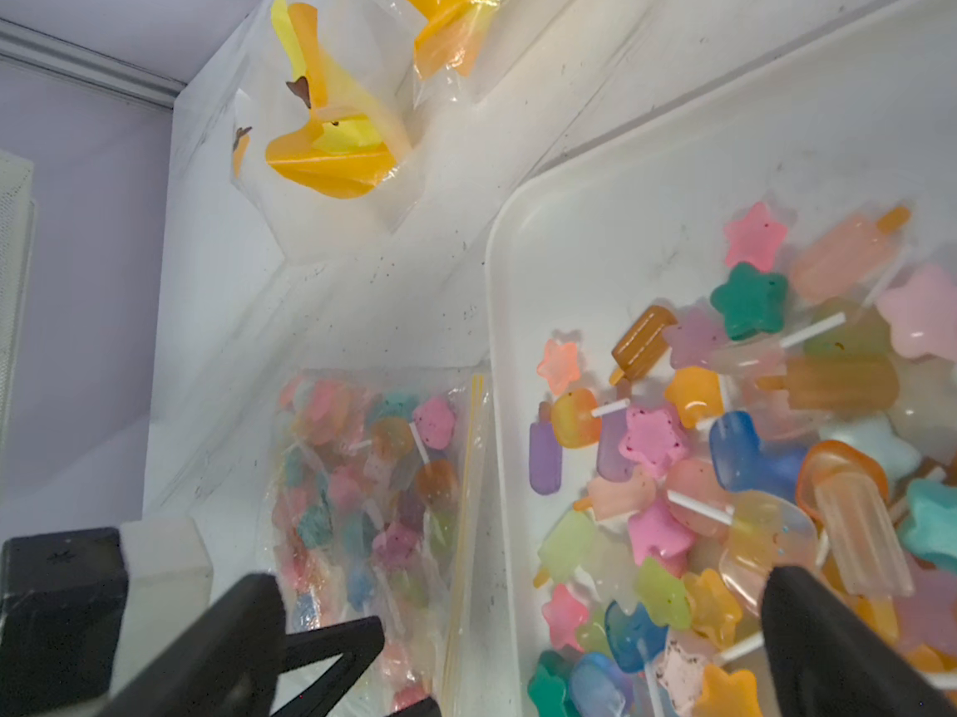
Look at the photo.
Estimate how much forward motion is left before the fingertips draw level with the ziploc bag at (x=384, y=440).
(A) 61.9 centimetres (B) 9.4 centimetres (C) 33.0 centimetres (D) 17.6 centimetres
D

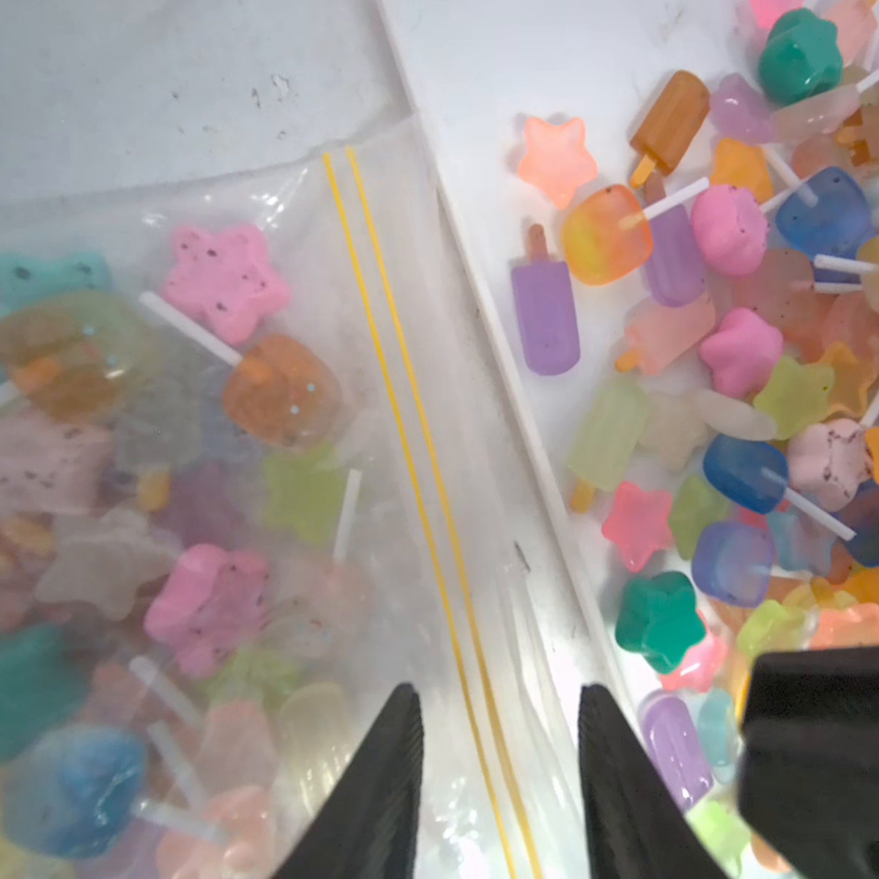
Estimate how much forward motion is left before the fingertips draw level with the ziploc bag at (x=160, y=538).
1.8 centimetres

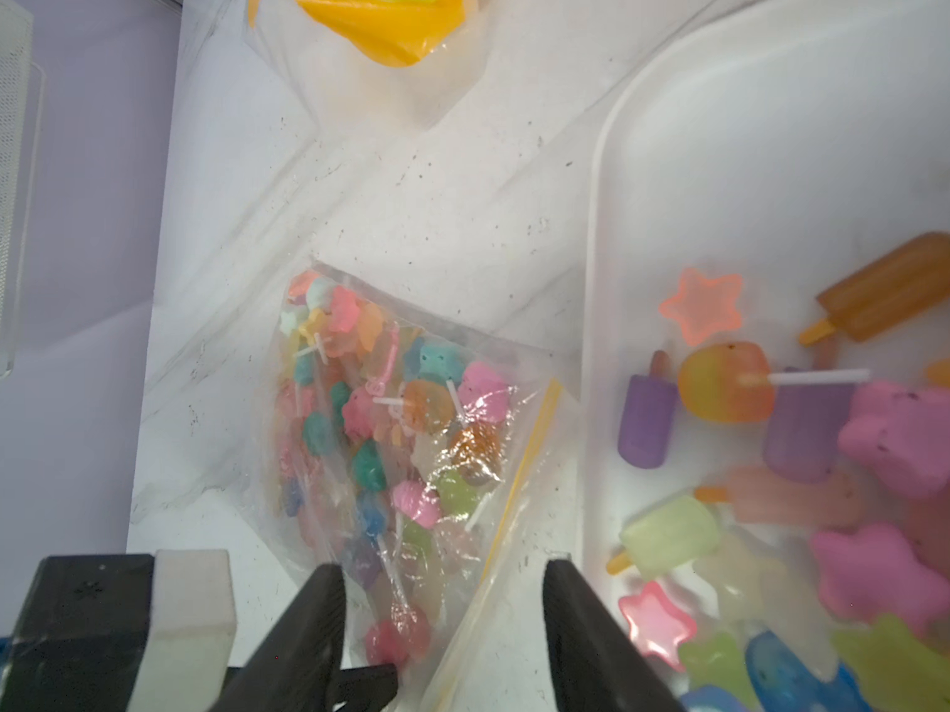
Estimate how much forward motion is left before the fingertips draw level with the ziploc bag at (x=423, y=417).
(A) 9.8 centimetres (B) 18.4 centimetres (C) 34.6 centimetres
A

